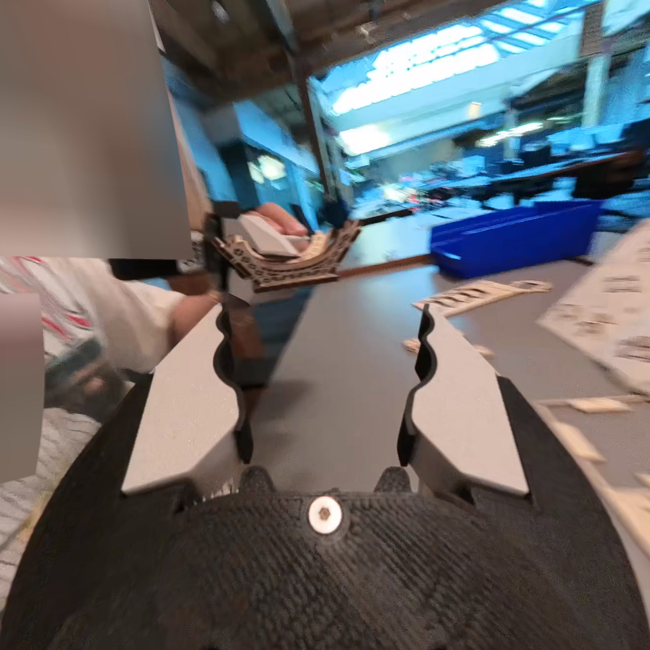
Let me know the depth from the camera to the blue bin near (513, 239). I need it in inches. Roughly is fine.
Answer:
About 22 in.
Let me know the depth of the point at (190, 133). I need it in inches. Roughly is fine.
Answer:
About 170 in.
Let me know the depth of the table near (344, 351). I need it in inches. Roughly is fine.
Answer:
About 17 in.
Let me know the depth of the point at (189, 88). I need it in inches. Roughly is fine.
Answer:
About 161 in.
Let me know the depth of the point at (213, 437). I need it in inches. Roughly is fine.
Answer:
About 3 in.
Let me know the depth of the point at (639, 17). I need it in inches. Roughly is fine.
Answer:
About 163 in.
